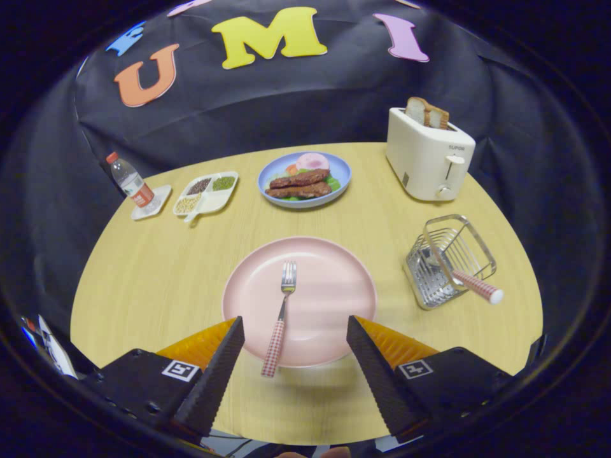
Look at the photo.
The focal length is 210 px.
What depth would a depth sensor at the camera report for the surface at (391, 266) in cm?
27.9 centimetres
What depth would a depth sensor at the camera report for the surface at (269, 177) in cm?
44.3 centimetres
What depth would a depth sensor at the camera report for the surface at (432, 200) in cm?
35.4 centimetres
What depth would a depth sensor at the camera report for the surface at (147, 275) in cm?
30.9 centimetres
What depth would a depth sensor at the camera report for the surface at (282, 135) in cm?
63.2 centimetres
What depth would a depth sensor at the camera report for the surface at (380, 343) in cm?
9.6 centimetres
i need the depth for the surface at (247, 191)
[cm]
45.3 centimetres
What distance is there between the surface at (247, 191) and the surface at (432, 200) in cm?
40.4 centimetres
